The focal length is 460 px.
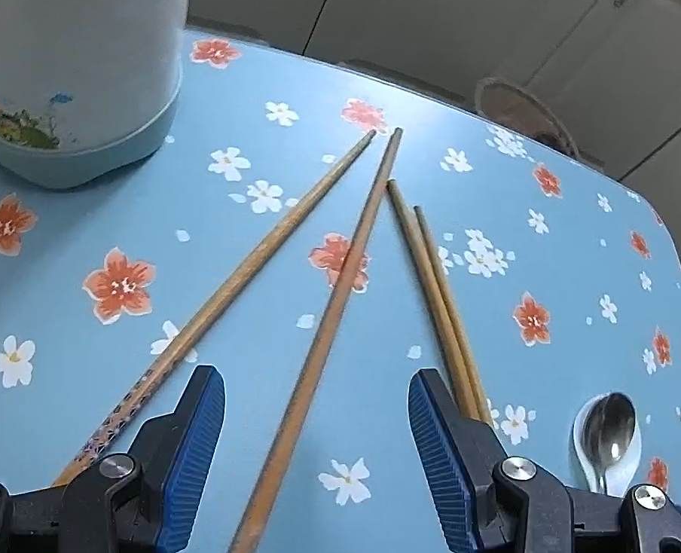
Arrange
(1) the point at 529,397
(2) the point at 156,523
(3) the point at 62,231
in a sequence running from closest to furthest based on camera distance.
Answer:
1. (2) the point at 156,523
2. (3) the point at 62,231
3. (1) the point at 529,397

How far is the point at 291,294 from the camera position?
0.201m

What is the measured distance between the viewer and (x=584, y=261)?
11.55 inches

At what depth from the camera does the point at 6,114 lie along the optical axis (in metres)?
0.135

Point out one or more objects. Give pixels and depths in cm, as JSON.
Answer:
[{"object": "blue flowered table", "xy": [18, 305], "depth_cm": 15.3}]

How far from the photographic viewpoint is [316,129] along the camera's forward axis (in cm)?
24.9

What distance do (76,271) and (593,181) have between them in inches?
14.91

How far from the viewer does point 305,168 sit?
234 mm

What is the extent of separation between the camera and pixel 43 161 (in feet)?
0.522

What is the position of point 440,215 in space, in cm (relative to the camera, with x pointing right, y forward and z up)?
(5.6, 25.5, 3.4)

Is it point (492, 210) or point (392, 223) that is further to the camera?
point (492, 210)

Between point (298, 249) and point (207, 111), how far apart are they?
92mm

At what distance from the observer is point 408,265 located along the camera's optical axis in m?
0.231

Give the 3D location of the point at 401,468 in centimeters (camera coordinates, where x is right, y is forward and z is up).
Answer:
(2.6, 18.5, -8.1)

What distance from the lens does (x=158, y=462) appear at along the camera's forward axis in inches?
3.12

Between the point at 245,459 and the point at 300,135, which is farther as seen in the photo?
the point at 300,135

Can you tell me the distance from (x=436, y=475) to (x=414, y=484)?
101 millimetres

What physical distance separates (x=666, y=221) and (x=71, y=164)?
1.242m
